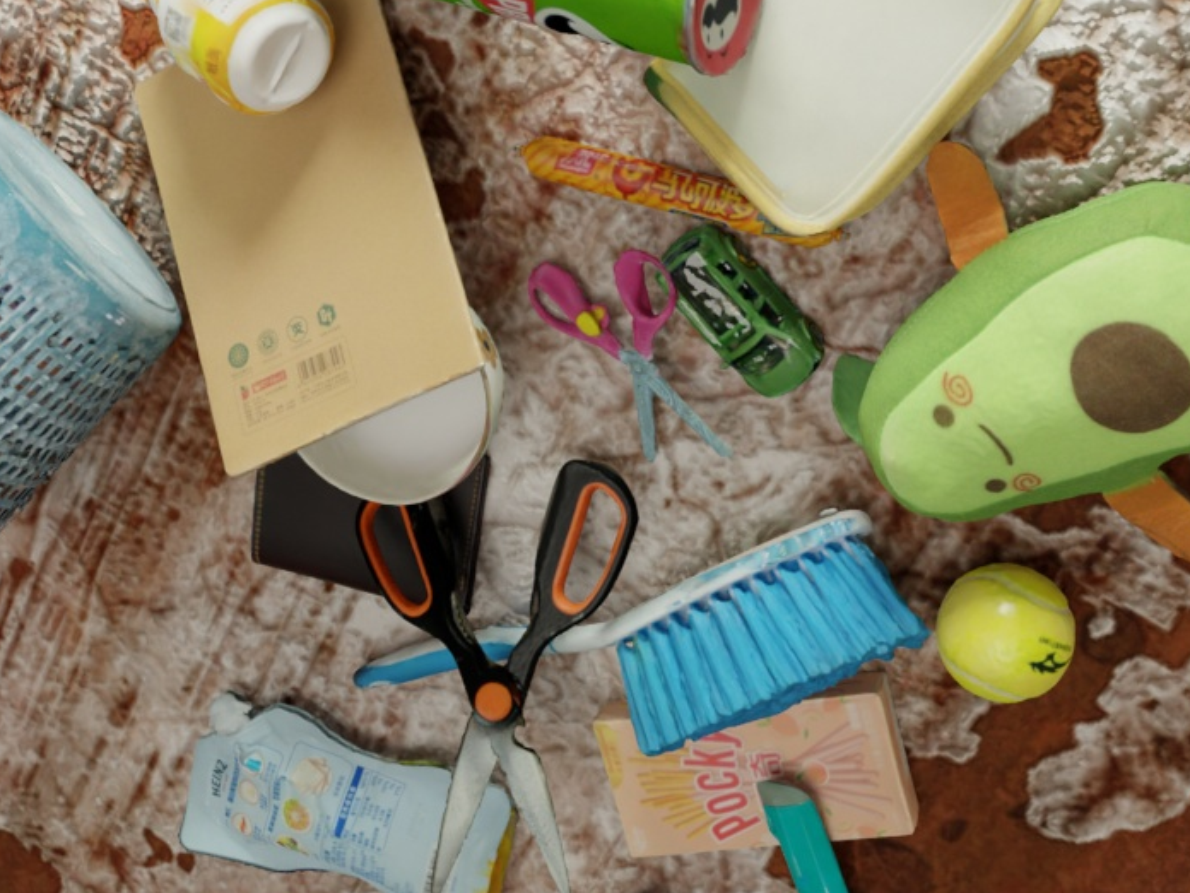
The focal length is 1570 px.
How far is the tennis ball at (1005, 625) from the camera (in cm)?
74.2
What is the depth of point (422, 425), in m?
0.74
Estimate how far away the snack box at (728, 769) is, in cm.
81.8
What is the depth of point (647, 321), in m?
0.74
